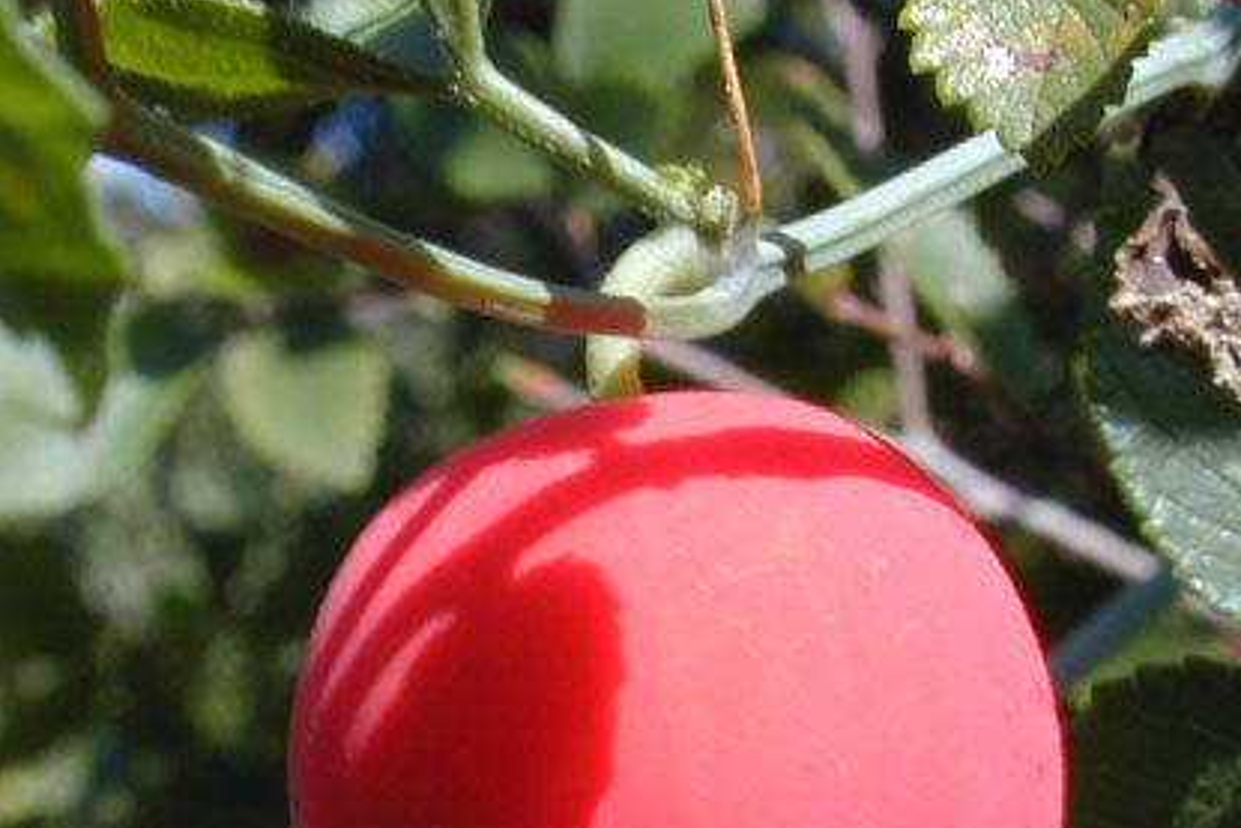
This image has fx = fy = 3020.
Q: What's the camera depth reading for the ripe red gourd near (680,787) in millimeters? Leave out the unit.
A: 116
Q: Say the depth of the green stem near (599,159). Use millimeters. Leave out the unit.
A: 121
